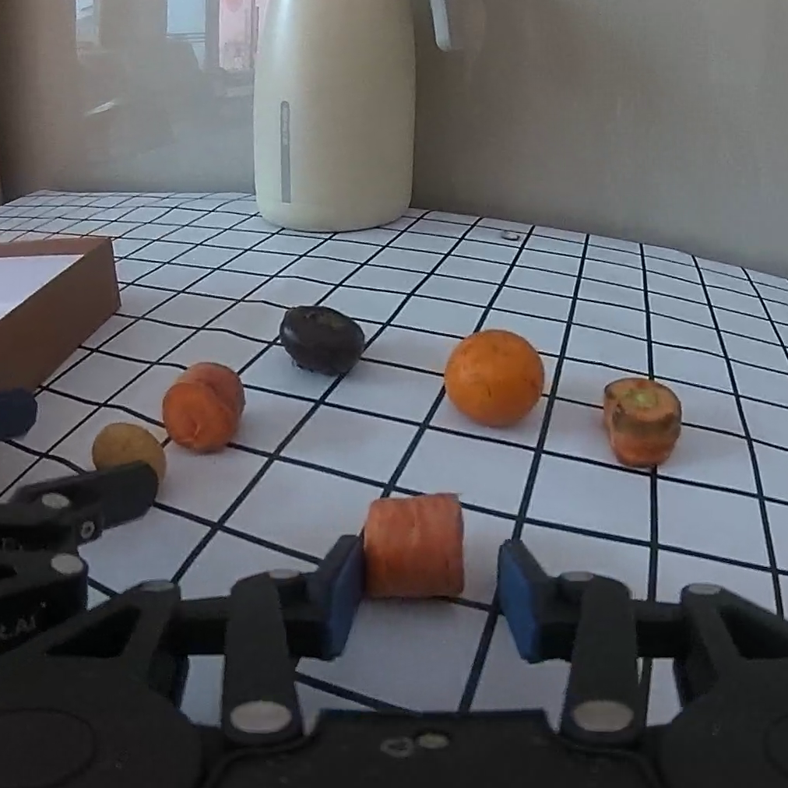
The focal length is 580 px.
Input: If you push the cardboard box located at column 20, row 337 toward the centre of the photo, on which side of it are you, left or right? Format: JSON
Output: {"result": "left"}
Input: Would the camera flash's light be stronger by the time it reached the carrot chunk than at the dark round fruit located at column 321, row 339? Format: JSON
Output: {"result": "yes"}
